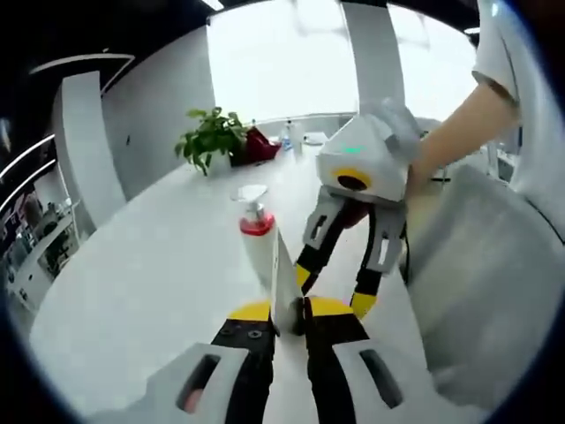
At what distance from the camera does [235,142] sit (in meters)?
0.815

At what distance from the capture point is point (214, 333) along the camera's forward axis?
0.720 feet

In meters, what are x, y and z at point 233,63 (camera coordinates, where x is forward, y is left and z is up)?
(1.749, 0.674, 1.889)

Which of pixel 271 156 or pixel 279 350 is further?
pixel 271 156

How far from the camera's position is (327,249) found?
0.182 meters

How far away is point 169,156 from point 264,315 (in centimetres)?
298.5

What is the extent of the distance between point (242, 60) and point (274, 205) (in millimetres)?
2299

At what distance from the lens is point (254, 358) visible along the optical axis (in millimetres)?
53

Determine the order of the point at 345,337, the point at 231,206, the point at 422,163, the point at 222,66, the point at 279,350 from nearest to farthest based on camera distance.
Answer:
the point at 345,337 → the point at 422,163 → the point at 279,350 → the point at 231,206 → the point at 222,66

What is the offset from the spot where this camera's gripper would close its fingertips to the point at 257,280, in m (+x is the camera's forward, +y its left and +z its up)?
(0.182, 0.048, -0.067)

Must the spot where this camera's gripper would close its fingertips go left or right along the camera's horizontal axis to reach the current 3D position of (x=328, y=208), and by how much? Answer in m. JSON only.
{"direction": "right", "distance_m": 0.045}

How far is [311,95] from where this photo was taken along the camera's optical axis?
1.981 metres

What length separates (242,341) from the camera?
0.063 m

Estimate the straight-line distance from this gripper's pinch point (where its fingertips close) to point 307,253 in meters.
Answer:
0.064

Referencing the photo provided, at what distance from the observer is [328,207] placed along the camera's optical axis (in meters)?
0.185

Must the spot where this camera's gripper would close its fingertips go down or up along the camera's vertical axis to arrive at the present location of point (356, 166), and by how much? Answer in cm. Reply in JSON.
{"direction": "up", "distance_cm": 8.0}

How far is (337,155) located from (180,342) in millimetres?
318

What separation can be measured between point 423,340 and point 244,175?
828mm

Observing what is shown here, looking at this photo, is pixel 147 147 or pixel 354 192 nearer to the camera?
pixel 354 192

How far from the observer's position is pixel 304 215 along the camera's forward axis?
46.4cm

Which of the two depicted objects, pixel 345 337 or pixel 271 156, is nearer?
pixel 345 337

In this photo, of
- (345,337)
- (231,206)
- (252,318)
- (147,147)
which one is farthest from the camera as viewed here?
(147,147)

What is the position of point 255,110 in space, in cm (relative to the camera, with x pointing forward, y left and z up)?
(209.6, 39.1, 127.5)

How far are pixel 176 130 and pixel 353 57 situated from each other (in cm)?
258.7

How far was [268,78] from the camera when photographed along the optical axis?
1.874 m

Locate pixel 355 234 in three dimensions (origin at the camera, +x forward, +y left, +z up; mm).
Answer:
(375, -145, -47)

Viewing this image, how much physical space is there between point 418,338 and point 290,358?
0.175 m
